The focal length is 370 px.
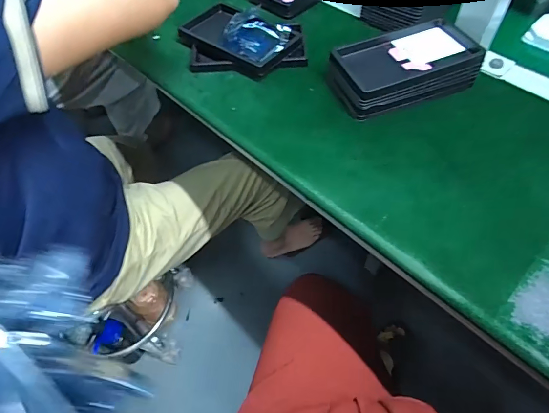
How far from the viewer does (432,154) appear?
15.68 inches

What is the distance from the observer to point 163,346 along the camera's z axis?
98.3 cm

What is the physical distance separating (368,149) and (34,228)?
0.437 meters

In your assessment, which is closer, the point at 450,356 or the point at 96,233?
the point at 96,233

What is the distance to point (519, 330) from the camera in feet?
0.973

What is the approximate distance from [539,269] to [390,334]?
2.296 ft

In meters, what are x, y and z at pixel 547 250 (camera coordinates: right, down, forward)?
(0.246, 0.039, 0.332)

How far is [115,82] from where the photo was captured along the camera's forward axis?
3.954 ft

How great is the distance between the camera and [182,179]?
29.37 inches

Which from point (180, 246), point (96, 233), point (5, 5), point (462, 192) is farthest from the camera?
point (180, 246)

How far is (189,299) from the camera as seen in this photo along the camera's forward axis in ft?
3.628

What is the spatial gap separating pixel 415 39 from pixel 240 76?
231 mm

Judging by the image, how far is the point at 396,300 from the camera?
1041 mm

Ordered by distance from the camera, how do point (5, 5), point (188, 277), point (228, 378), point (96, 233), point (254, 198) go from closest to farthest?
1. point (5, 5)
2. point (96, 233)
3. point (254, 198)
4. point (228, 378)
5. point (188, 277)

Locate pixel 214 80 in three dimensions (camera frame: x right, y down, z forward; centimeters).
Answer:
(-8.1, -16.9, 49.8)

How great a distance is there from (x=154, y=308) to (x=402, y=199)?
0.787 meters

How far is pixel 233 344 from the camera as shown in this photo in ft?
3.428

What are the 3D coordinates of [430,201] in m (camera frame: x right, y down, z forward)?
(0.153, -0.005, 0.363)

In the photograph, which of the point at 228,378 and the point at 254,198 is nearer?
the point at 254,198

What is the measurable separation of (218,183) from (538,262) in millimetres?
535

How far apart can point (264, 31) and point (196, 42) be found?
10.0cm

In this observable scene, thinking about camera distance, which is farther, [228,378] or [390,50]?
[228,378]

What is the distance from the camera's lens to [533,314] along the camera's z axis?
0.302m
